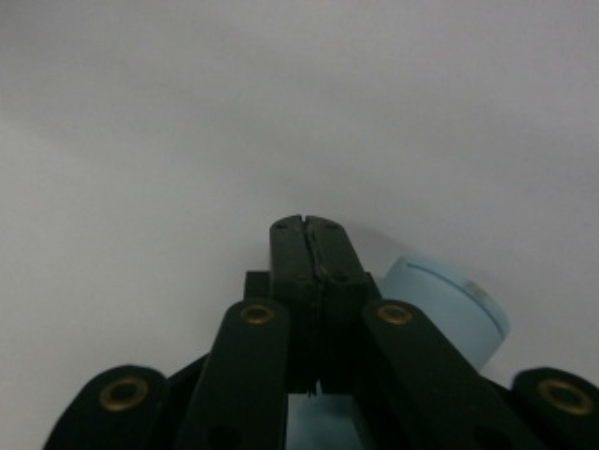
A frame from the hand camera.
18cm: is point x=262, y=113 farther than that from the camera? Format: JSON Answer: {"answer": false}
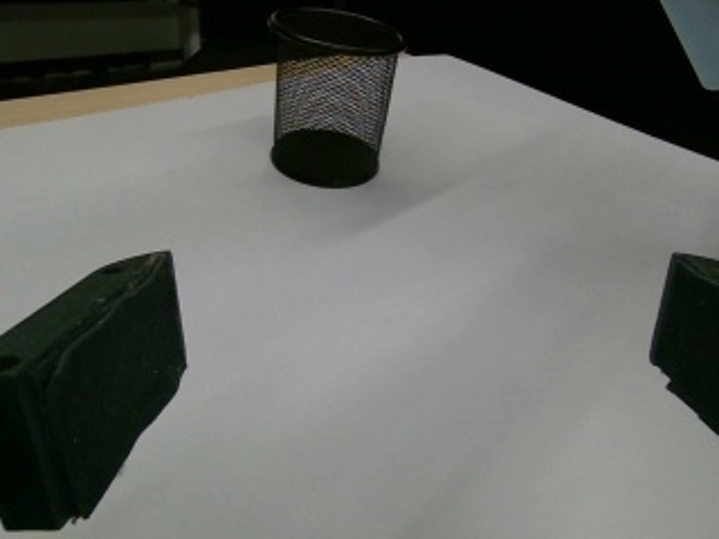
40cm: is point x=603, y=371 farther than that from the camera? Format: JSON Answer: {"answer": false}
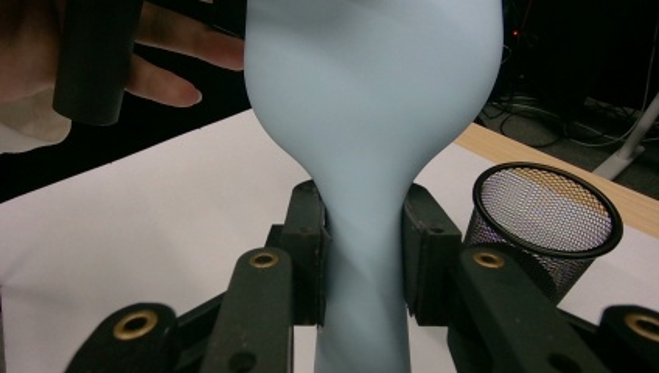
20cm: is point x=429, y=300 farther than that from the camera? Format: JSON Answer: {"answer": false}
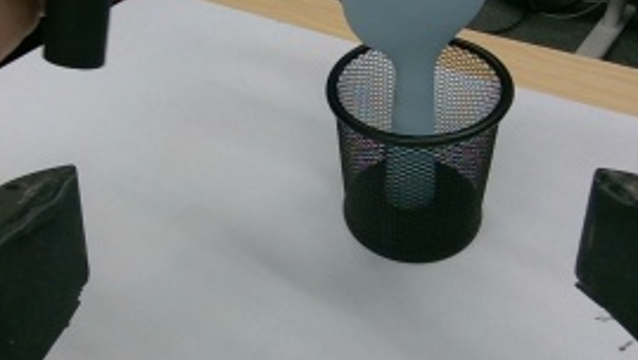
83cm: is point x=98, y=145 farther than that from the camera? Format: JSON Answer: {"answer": false}
